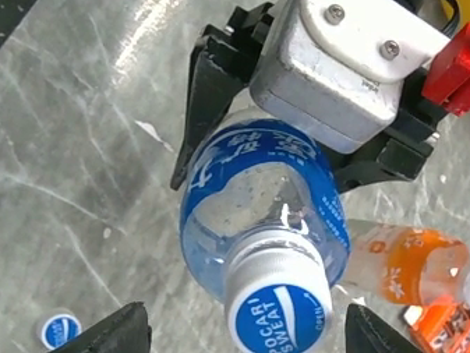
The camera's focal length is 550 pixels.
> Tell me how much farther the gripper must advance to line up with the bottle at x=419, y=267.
0.150 metres.
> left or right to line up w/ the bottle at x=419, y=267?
Right.
